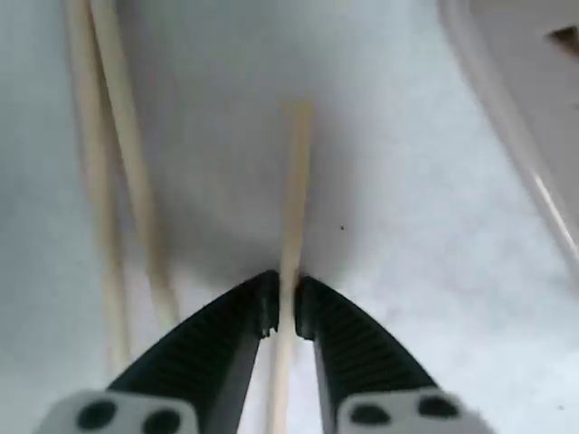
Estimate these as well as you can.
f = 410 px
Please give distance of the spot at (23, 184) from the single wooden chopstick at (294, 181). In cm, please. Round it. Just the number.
9
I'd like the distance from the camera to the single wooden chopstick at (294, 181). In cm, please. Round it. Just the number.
13
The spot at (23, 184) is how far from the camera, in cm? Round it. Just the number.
13
